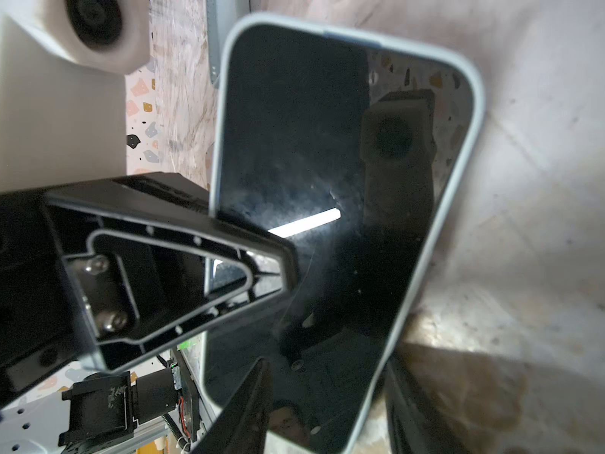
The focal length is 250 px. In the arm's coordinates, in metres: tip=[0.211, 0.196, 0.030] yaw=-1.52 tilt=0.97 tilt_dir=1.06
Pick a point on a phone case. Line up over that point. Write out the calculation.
Phone case: pixel (469, 117)
Spot straight below the gripper: (330, 370)
Gap right in the image ≈ 0.045 m
Gap up in the image ≈ 0.076 m
Image right, in the arm's axes = (cos(yaw), sin(yaw)) = (cos(-1.52), sin(-1.52)) = (0.051, -0.999)
Image up, in the arm's axes = (-sin(yaw), cos(yaw)) = (0.999, 0.051)
Move = gap right * image right + gap up * image up = 0.045 * (0.051, -0.999) + 0.076 * (0.999, 0.051) = (0.078, -0.041) m
Target = tip + move = (0.211, 0.196) + (0.078, -0.041) = (0.289, 0.155) m
Distance to move = sqrt(0.078^2 + (-0.041)^2) = 0.088 m
Lined up already (within 0.02 m)? 0.088 >= 0.02, so no
